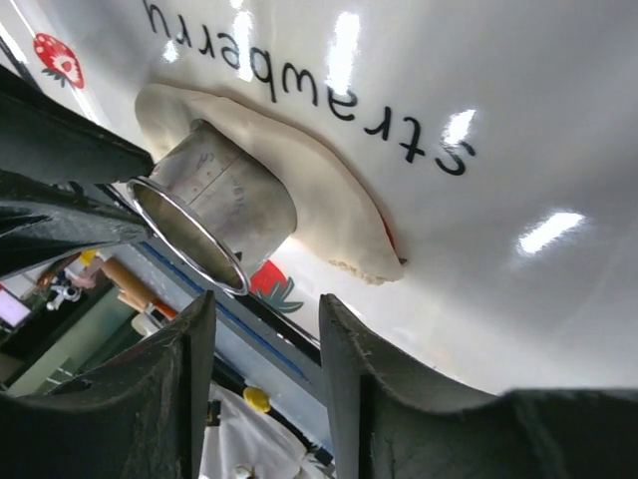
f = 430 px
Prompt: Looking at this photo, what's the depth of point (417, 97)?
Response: 9.3 cm.

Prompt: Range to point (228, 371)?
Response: 77.9 cm.

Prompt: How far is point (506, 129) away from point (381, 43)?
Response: 3.0 cm.

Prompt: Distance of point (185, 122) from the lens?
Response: 16.5 cm.

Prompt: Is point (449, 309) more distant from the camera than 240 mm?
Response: No.

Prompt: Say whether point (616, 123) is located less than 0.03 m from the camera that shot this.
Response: No.

